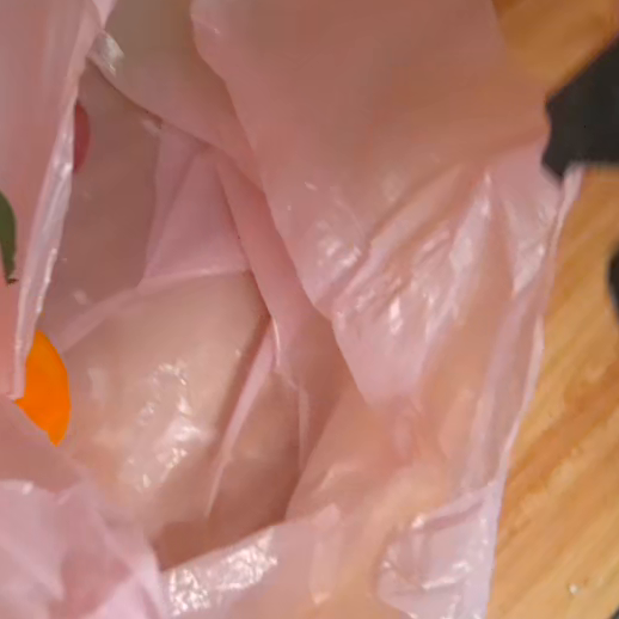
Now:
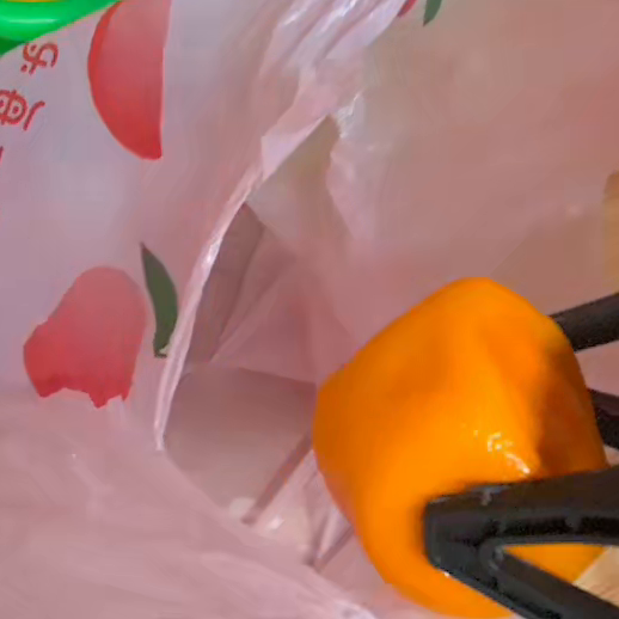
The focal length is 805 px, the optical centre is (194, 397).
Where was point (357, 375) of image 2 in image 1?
moved
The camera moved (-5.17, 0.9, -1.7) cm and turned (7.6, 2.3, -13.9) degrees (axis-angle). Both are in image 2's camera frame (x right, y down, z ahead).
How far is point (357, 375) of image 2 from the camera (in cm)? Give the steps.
In image 1: it moved, so can't triangulate
Estimated depth: about 21.4 cm
